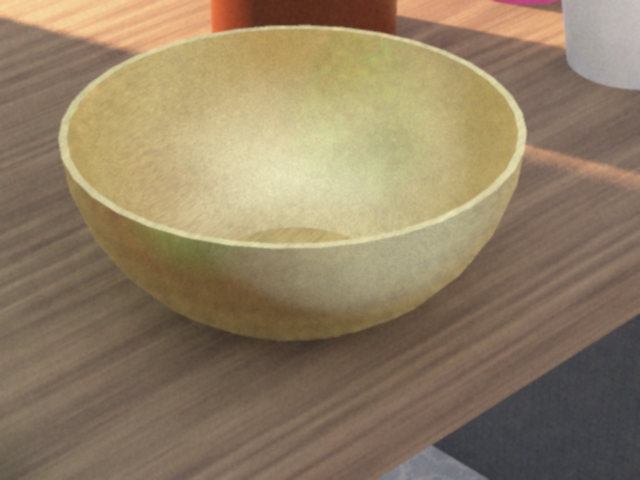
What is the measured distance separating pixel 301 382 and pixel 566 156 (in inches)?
7.96

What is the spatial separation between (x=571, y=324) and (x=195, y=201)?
15.9 centimetres

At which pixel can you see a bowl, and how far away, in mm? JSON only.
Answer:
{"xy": [293, 175], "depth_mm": 799}

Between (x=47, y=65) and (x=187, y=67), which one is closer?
(x=187, y=67)

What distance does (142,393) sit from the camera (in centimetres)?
69.6

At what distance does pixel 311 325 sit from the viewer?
2.234 ft

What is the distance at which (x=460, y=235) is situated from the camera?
26.56 inches

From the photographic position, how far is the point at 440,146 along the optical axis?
777mm

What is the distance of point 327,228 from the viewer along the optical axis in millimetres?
784

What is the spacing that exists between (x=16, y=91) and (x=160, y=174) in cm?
14.8

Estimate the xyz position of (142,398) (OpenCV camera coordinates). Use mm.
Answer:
(-64, 57, 693)

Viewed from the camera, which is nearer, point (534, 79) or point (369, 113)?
point (369, 113)

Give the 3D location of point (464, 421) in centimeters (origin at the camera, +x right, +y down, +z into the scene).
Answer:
(5.4, 6.8, 72.5)

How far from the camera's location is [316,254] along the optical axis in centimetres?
65.0

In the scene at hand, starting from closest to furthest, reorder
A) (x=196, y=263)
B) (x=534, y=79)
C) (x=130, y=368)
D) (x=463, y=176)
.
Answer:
(x=196, y=263)
(x=130, y=368)
(x=463, y=176)
(x=534, y=79)

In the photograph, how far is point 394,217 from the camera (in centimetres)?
78.0

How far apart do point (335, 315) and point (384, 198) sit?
0.120 metres

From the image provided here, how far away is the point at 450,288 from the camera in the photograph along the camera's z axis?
0.753m
